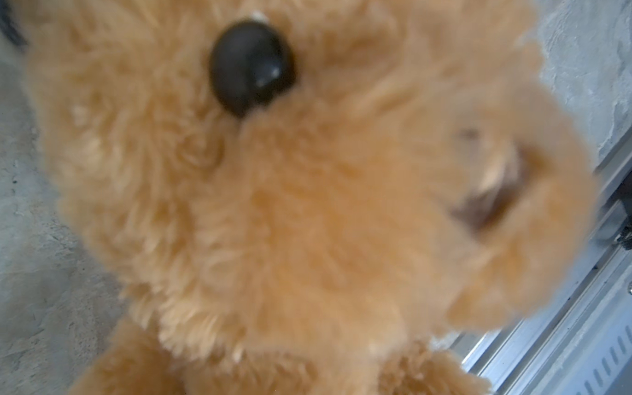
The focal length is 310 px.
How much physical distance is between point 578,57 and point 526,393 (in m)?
0.216

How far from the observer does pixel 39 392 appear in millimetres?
103

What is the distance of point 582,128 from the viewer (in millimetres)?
247

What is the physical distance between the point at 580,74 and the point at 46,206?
318 millimetres

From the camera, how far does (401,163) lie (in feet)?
0.166

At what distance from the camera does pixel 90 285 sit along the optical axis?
0.369ft

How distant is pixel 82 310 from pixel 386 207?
0.424 feet

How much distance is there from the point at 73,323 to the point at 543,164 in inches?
6.06

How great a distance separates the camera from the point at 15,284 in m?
0.102

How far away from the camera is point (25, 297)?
10.3cm

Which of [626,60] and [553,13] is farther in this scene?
[626,60]

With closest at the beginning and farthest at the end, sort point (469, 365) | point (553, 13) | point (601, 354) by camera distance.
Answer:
point (469, 365), point (553, 13), point (601, 354)

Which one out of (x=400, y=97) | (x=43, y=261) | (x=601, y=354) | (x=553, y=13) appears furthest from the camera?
(x=601, y=354)

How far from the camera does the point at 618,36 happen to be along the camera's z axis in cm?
25.9

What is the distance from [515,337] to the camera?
0.724ft

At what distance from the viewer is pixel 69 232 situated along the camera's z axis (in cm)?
11.1

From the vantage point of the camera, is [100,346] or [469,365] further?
[469,365]

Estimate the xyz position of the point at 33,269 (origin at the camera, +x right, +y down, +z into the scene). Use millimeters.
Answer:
(-109, 25, 105)

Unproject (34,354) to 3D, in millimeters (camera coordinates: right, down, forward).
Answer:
(-111, 58, 103)

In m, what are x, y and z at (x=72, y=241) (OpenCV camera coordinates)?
(-0.097, 0.016, 0.111)

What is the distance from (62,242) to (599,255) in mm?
346

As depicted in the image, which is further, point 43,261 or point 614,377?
point 614,377

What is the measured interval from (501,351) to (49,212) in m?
0.269
